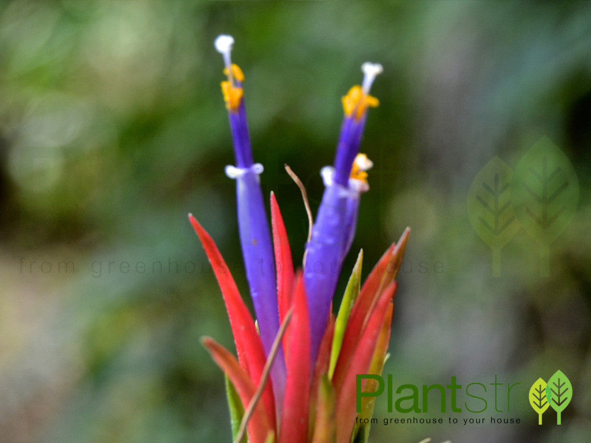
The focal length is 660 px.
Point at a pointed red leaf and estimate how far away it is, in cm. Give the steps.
Position in the image: (238, 318)
Endpoints: (192, 216), (273, 426)
Apparent size = sqrt((273 - 192)^2 + (426 - 216)^2) = 225 px
True size ≈ 3.0 cm
Distance = focal length * true size / apparent size = 660 * 3.0 / 225 = 8.8 cm
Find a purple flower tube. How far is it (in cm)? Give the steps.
Position in the image: (253, 216)
Endpoints: (224, 35), (280, 401)
Apparent size = sqrt((280 - 224)^2 + (401 - 35)^2) = 370 px
True size ≈ 4.9 cm
Distance = focal length * true size / apparent size = 660 * 4.9 / 370 = 8.7 cm
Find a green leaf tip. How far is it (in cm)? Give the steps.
Position in the image: (345, 311)
Endpoints: (328, 376), (362, 249)
Apparent size = sqrt((362 - 328)^2 + (376 - 249)^2) = 131 px
True size ≈ 1.8 cm
Distance = focal length * true size / apparent size = 660 * 1.8 / 131 = 9.1 cm
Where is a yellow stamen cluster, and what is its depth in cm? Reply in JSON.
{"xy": [231, 87], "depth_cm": 8.8}
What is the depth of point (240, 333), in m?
0.09
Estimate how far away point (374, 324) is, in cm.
8.4
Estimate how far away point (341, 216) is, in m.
0.09
